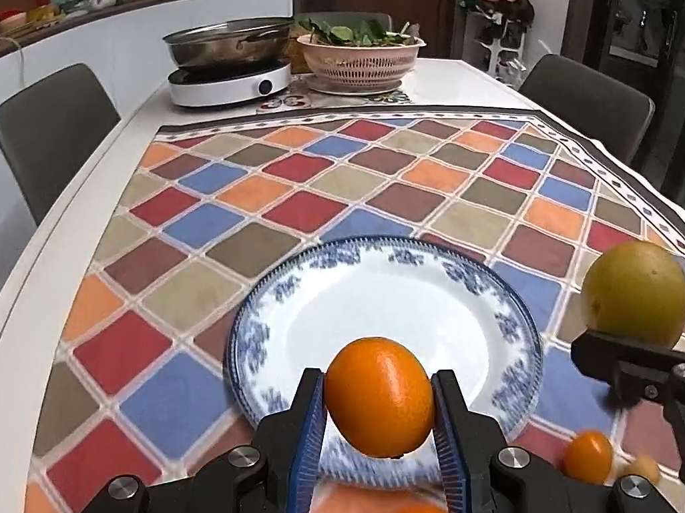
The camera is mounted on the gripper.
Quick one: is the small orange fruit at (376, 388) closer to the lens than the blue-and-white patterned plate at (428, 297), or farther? Closer
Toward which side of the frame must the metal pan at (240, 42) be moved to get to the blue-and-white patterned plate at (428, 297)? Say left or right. Right
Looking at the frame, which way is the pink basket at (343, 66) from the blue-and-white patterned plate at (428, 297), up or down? Up
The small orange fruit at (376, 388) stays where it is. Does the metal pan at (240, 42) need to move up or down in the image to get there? Down
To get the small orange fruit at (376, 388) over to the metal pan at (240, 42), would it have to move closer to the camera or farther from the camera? Farther
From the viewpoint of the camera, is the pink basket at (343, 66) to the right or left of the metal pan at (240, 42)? Right
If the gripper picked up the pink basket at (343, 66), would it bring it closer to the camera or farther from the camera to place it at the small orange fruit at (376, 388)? Closer
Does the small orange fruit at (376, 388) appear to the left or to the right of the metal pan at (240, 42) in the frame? Right
